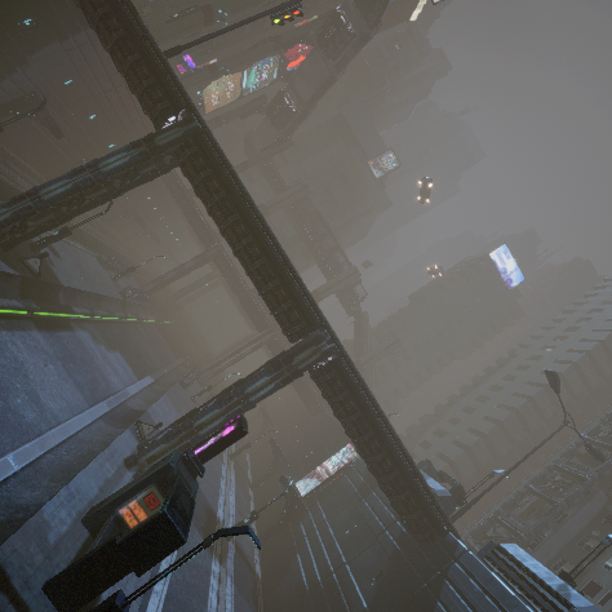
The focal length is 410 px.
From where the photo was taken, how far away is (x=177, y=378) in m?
47.1

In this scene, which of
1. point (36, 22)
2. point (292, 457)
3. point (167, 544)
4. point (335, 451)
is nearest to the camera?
point (167, 544)

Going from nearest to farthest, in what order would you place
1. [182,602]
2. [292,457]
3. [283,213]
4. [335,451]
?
[182,602], [335,451], [292,457], [283,213]

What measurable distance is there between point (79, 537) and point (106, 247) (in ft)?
146

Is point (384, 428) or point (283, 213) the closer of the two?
point (384, 428)

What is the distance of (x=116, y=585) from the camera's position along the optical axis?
14.9 meters

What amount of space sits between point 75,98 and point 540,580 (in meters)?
45.7

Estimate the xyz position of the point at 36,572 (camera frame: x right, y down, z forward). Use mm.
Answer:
(-7346, 7342, 12073)

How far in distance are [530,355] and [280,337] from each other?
143 feet

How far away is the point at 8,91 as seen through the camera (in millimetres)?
31562

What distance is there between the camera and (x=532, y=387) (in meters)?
58.6

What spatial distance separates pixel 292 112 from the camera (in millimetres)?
60051

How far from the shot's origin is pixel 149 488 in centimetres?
1573

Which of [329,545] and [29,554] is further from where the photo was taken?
[329,545]

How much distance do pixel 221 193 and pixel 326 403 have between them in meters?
40.9

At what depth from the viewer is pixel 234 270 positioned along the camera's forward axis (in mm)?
56419

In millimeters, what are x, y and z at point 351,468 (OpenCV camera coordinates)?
(4275, 14650, 37196)

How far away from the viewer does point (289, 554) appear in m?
30.6

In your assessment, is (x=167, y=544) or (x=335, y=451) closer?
(x=167, y=544)

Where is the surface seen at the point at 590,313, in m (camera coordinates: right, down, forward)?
(51.39, 1.27, 70.34)

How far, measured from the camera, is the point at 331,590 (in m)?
24.6

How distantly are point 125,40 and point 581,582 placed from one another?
46856 millimetres

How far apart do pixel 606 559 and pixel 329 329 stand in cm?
3007
